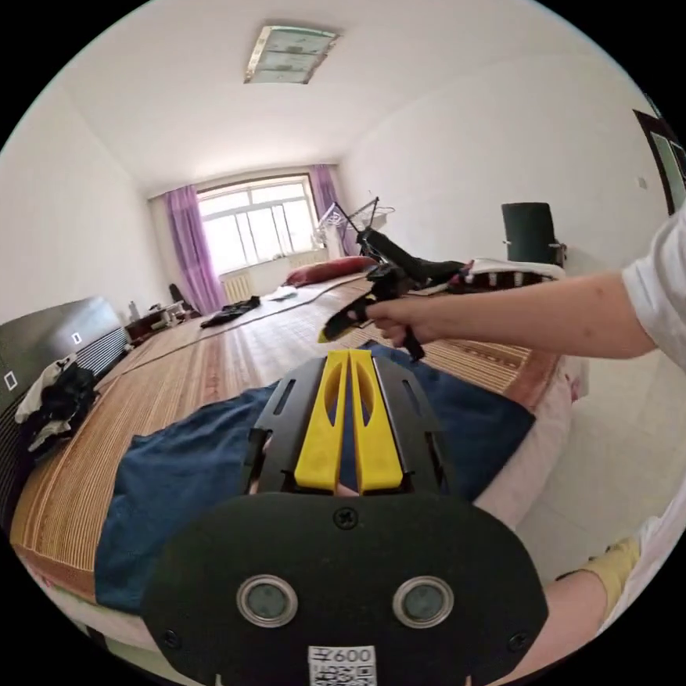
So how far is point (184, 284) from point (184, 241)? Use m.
0.85 m

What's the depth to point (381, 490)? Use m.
Its depth is about 0.06 m.

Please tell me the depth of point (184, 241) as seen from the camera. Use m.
I'd estimate 3.37 m.

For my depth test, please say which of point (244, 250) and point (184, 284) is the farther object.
Point (244, 250) lies farther out.

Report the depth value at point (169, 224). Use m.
Roughly 3.16 m from the viewpoint.

